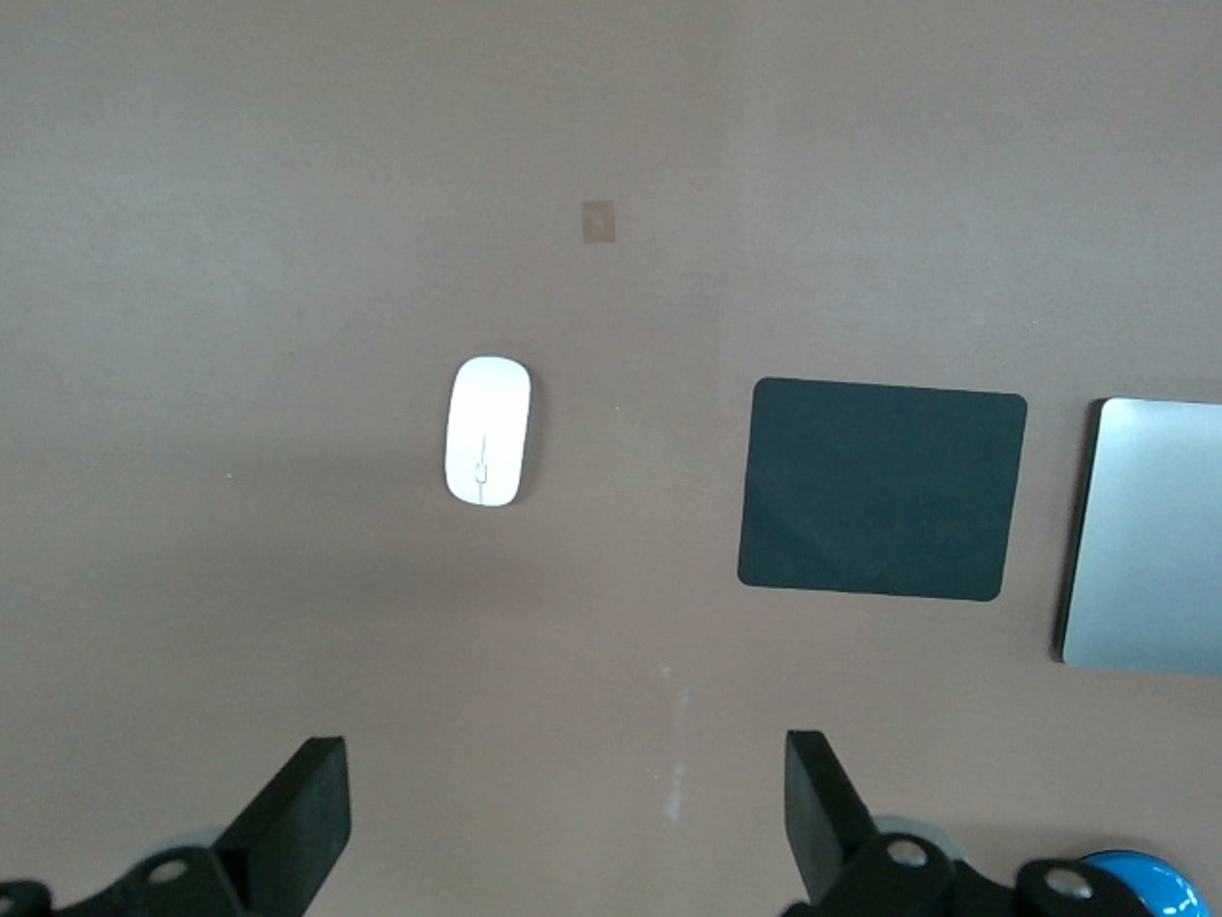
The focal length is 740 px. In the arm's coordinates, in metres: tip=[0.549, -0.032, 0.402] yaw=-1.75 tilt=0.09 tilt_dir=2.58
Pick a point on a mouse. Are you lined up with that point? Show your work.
Mouse: pixel (489, 402)
Where the gripper would land: (621, 458)
Offset right in the image ≈ -0.097 m
Offset up in the image ≈ 0.045 m
Image right, in the arm's axes = (cos(yaw), sin(yaw)) = (cos(-1.75), sin(-1.75)) = (-0.178, -0.984)
Image up, in the arm's axes = (-sin(yaw), cos(yaw)) = (0.984, -0.178)
Move = offset right × image right + offset up × image up = -0.097 × (-0.178, -0.984) + 0.045 × (0.984, -0.178) = (0.062, 0.087) m
New position = tip + move = (0.549, -0.032) + (0.062, 0.087) = (0.611, 0.055) m
Distance to move = √(0.062² + 0.087²) = 0.107 m
Lined up (within 0.02 m)? 0.107 ≥ 0.02, so no
